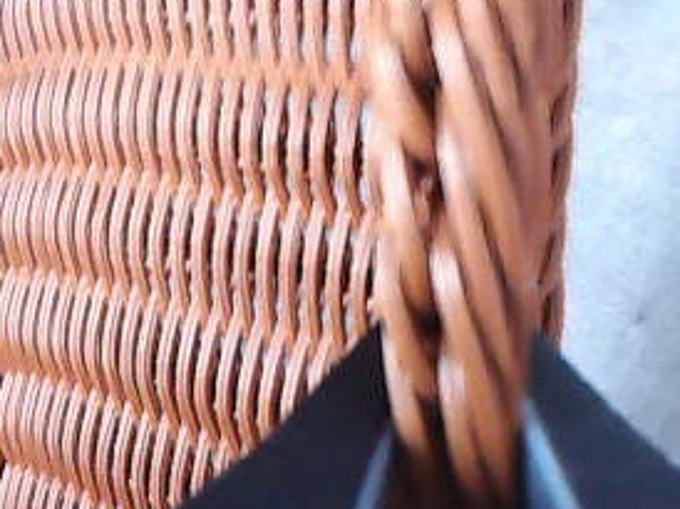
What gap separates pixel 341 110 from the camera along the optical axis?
163 millimetres

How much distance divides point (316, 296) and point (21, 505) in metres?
0.082

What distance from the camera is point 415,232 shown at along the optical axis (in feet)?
0.304

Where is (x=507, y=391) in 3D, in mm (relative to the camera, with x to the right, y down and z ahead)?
(15, 13, 104)

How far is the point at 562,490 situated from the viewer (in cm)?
9.0

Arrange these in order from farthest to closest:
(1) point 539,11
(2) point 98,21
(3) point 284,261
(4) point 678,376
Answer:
1. (4) point 678,376
2. (2) point 98,21
3. (3) point 284,261
4. (1) point 539,11

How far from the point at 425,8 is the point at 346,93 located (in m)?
0.072

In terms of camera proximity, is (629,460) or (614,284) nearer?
(629,460)

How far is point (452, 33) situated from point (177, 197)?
10.0cm

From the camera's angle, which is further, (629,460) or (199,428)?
(199,428)

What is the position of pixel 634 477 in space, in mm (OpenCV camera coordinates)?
(24, 18, 91)

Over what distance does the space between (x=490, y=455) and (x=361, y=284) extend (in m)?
0.069

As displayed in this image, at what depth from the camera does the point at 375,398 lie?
0.106m

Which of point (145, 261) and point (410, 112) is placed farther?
point (145, 261)

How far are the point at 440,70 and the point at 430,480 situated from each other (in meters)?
0.035

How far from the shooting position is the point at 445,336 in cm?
9.4

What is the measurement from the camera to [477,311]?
93mm

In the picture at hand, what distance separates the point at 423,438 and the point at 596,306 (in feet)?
1.136

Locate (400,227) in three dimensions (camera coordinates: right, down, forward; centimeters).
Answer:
(0.5, -0.2, 9.3)

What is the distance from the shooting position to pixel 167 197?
0.602 feet

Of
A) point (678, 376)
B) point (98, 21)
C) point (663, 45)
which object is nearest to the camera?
point (98, 21)

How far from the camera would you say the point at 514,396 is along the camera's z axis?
104 mm

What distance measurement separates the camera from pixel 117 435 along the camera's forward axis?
7.70 inches
